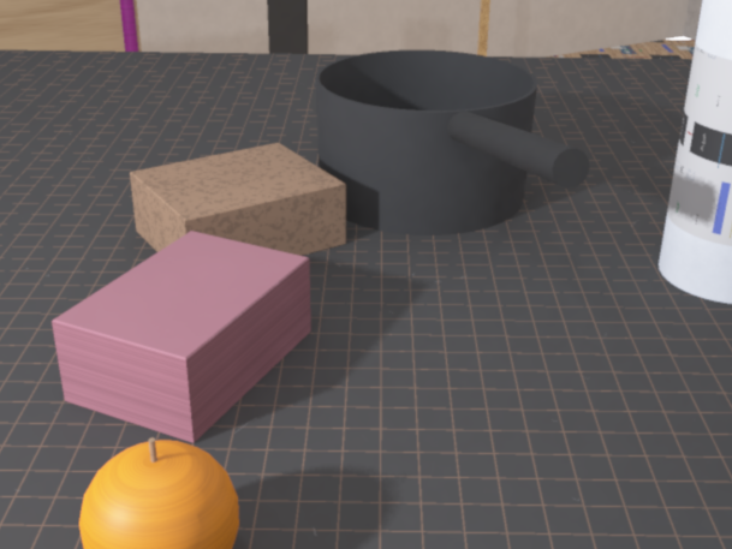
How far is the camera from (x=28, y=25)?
1.820 metres

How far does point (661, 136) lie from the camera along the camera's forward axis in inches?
35.68

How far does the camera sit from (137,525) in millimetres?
362

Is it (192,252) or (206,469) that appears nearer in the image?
(206,469)

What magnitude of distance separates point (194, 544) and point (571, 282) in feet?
1.164

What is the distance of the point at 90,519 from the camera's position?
372 mm

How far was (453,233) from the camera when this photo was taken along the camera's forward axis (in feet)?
2.322

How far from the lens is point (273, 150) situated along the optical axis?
726 mm

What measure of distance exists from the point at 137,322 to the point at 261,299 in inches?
2.62

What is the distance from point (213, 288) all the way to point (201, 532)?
18.0 cm

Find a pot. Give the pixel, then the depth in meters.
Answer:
[427,149], 0.673 meters

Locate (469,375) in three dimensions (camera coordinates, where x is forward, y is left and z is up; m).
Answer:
(0.541, -0.058, -0.057)

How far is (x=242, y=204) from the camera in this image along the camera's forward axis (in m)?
0.634

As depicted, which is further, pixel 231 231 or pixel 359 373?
pixel 231 231

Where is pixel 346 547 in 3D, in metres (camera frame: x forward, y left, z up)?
(0.420, 0.008, -0.120)

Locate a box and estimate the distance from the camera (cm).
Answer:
[184, 333], 48.1 cm

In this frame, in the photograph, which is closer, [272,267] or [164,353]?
[164,353]

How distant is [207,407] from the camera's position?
0.489 metres

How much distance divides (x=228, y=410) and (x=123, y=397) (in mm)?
55
